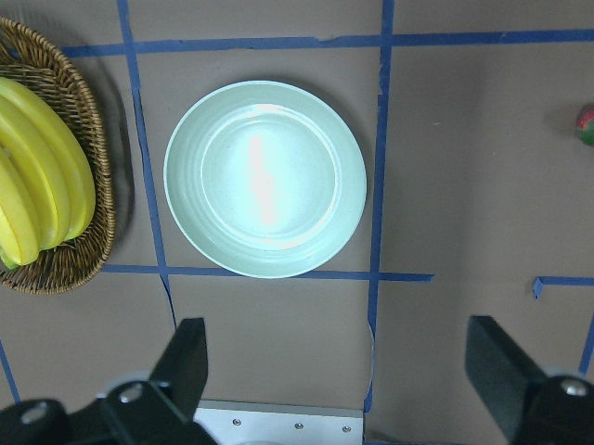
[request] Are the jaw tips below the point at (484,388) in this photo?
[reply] No
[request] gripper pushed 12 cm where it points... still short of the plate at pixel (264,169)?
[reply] Yes
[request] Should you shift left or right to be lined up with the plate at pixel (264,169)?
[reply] left
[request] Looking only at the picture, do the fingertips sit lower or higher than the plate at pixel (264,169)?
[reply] Lower
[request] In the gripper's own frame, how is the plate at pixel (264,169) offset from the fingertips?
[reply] 5.7 cm left, then 3.3 cm up, then 28.1 cm forward
